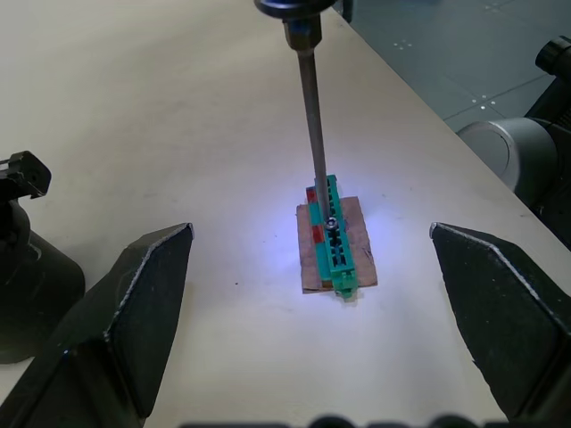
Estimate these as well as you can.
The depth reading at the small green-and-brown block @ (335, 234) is 0.130 m.
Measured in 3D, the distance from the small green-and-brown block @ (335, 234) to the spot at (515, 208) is 0.069 m.
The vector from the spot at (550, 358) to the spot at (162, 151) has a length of 0.177 m.
